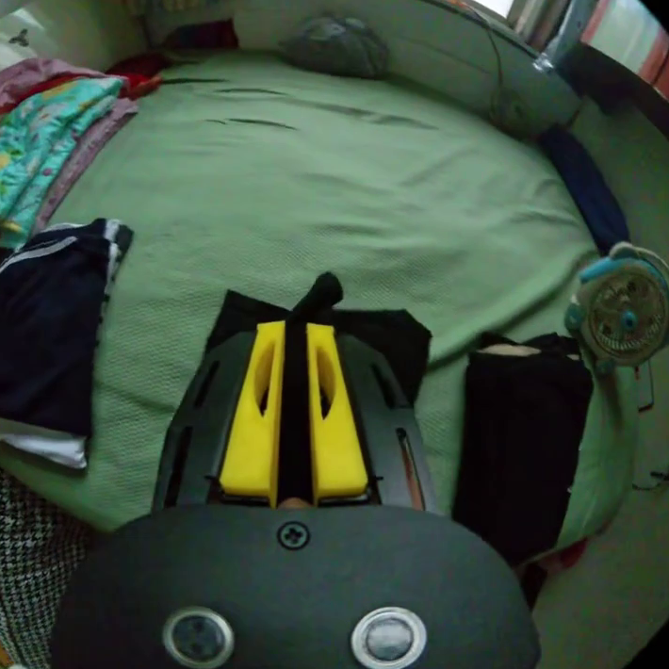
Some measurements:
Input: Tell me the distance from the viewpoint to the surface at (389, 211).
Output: Estimated at 495 millimetres.
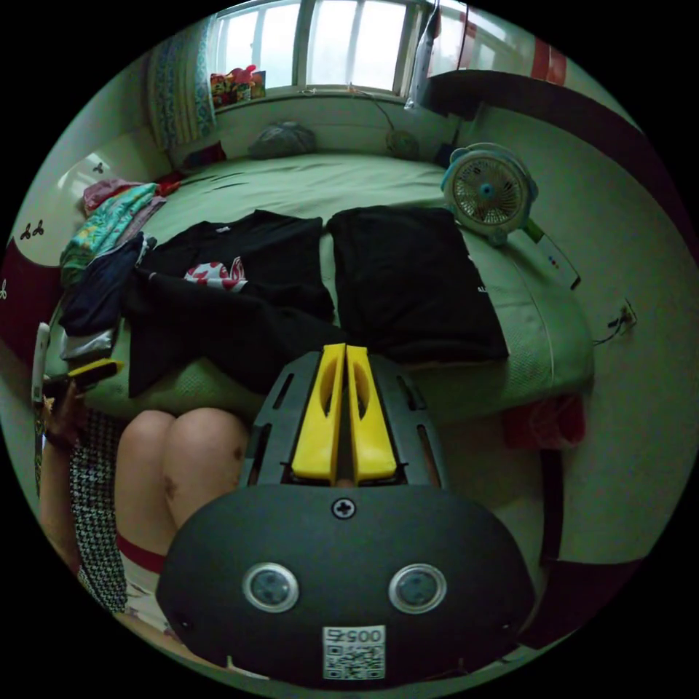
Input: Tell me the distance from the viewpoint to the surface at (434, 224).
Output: Estimated at 355 millimetres.
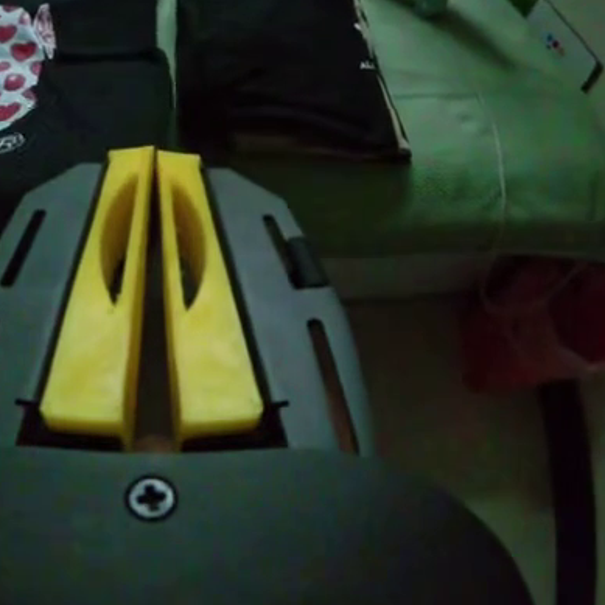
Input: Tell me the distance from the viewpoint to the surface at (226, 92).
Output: Estimated at 438 millimetres.
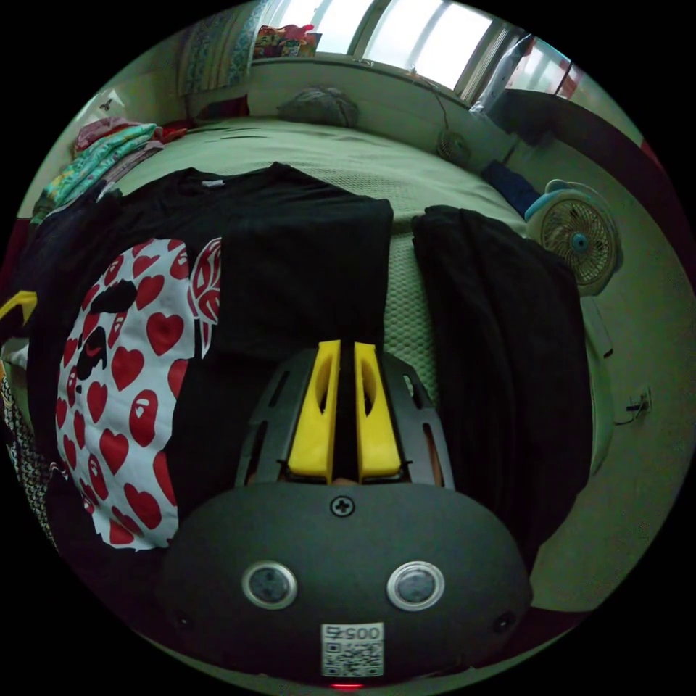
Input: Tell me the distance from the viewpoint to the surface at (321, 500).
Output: Estimated at 46 millimetres.
